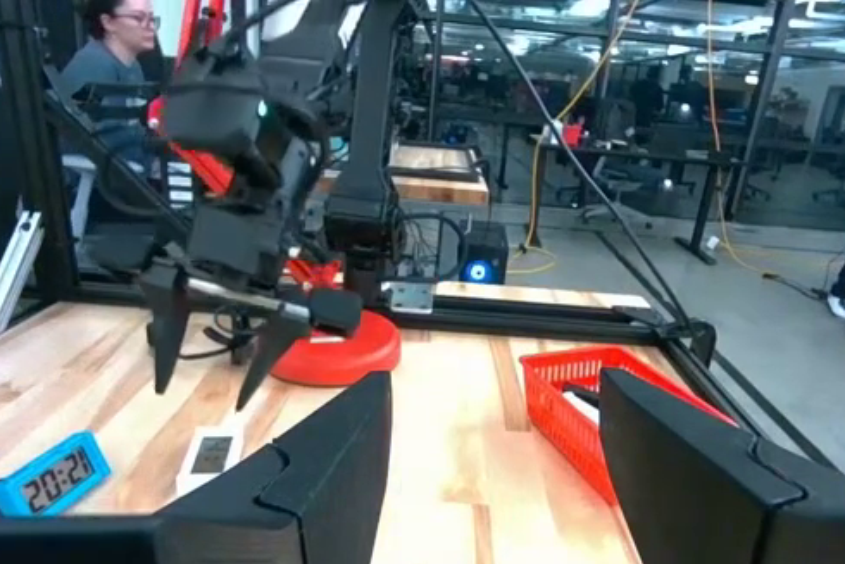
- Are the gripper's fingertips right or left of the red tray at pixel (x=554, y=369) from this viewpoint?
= left
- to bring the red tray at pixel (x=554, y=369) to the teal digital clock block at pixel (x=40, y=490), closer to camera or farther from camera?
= closer
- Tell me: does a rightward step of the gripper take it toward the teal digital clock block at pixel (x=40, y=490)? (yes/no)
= No.
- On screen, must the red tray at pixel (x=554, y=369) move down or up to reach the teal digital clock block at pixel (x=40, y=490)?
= down
